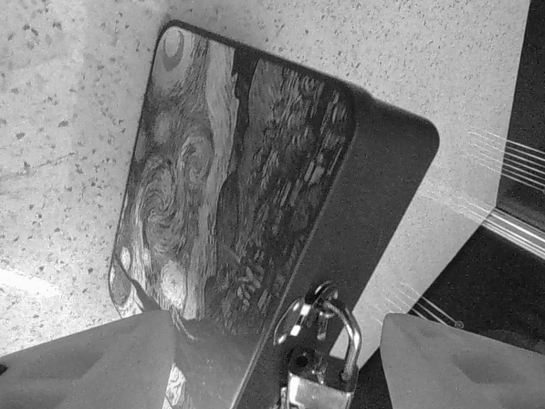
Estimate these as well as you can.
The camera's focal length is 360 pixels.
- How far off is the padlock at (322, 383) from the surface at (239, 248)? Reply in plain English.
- About 7.0cm, straight-line.
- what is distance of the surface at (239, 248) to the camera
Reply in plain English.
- It's roughly 13.5cm from the lens.
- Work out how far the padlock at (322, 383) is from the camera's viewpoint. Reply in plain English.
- 15.0cm from the camera.
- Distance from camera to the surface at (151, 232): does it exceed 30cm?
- No.
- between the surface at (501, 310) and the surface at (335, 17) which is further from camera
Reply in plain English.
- Farther: the surface at (501, 310)
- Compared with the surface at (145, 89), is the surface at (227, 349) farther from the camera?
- No.
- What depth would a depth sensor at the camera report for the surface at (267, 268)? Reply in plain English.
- The camera is 12.5cm from the surface at (267, 268).
